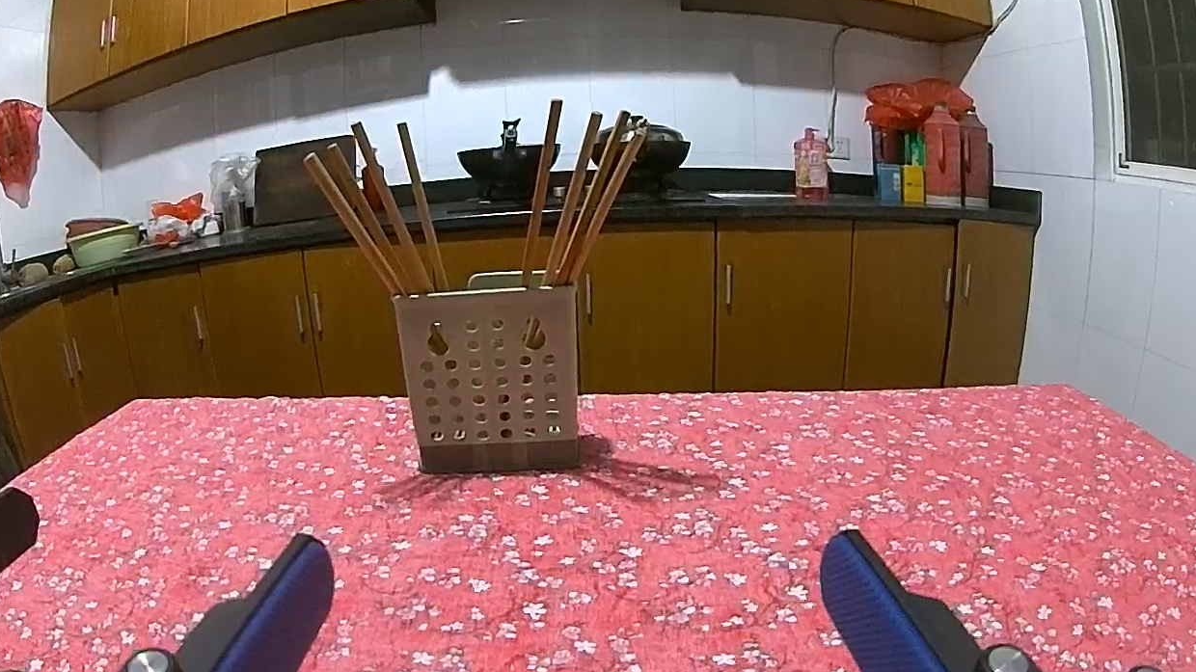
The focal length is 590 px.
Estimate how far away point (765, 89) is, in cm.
193.2
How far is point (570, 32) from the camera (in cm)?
186.2
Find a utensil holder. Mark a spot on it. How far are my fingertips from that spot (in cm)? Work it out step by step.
Where the fingertips would meet: at (583, 539), depth ~ 12.9 cm
Utensil holder: at (492, 371), depth ~ 43.4 cm
Forward = object depth - fingertip depth = 43.4 - 12.9 = 30.5 cm
Right of the fingertips ~ -6.5 cm
Down from the fingertips ~ -4.0 cm
Distance = sqrt(forward**2 + right**2 + down**2) = sqrt(30.5**2 + (-6.5)**2 + (-4.0)**2) = 31.4 cm
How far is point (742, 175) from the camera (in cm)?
202.7
